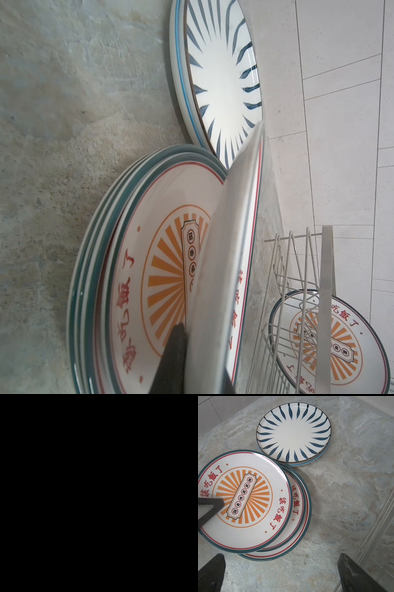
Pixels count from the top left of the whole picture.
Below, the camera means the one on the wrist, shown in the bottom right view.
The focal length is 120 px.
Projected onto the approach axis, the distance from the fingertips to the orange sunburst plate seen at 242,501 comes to 142mm.
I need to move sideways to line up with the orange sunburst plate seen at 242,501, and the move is 67mm to the left.
